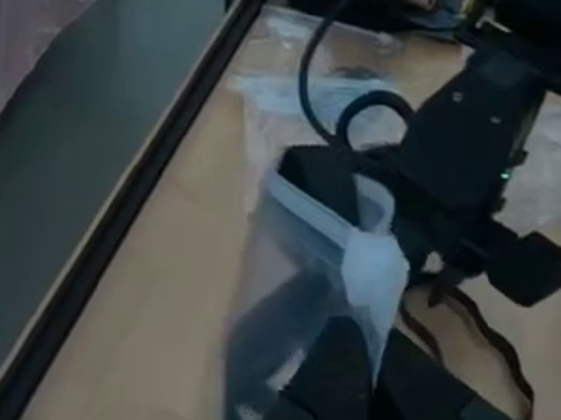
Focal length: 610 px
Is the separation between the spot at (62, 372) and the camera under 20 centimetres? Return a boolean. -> False
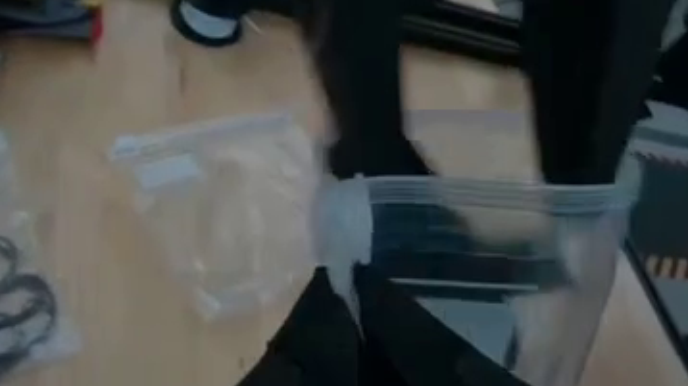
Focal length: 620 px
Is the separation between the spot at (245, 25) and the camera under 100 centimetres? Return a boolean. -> True
